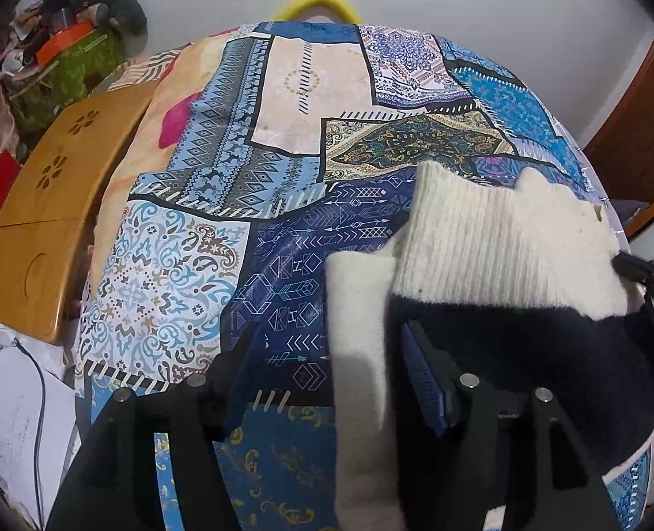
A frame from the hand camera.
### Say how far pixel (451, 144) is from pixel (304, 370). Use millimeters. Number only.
285

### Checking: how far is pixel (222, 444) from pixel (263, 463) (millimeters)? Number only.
30

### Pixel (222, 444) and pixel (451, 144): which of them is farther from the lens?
pixel (451, 144)

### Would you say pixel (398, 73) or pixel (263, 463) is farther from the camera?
pixel (398, 73)

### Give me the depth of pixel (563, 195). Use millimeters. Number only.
184

